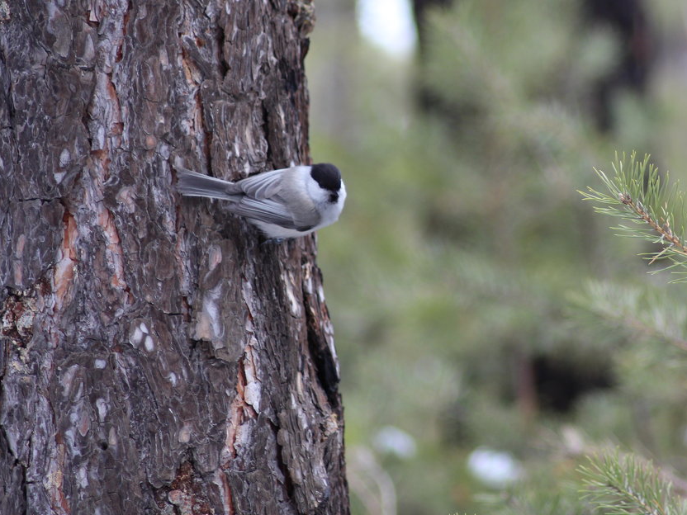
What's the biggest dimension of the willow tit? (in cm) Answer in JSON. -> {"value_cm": 12.2}
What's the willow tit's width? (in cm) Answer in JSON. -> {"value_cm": 5.1}
